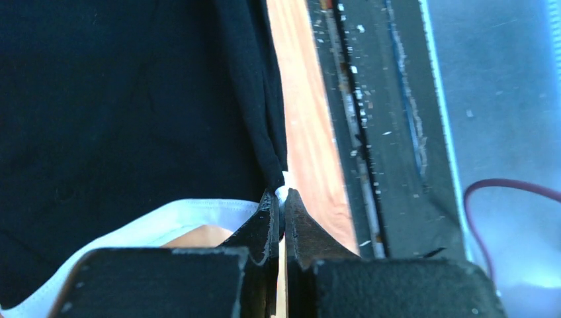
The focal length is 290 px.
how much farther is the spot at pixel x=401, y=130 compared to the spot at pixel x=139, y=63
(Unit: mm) 122 millimetres
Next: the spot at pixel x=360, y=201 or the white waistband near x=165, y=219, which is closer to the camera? the white waistband near x=165, y=219
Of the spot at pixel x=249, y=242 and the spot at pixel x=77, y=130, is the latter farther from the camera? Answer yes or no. yes
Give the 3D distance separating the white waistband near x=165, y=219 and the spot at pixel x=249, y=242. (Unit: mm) 118 millimetres
